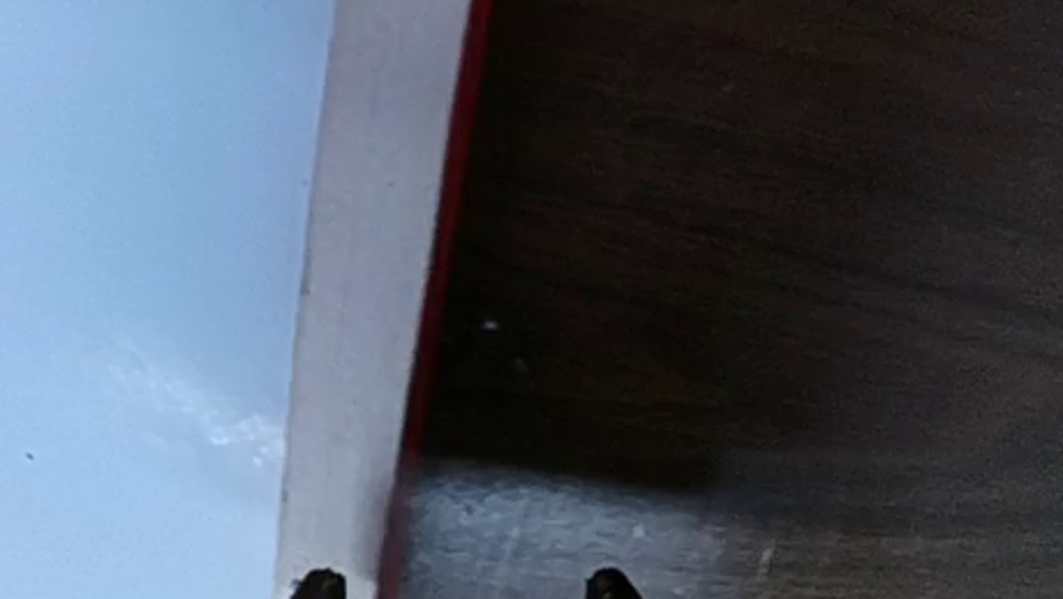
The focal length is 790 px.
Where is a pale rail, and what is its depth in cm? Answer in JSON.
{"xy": [370, 220], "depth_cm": 10.6}
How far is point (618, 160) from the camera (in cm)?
10.3
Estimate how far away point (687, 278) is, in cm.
10.4
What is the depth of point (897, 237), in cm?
9.9
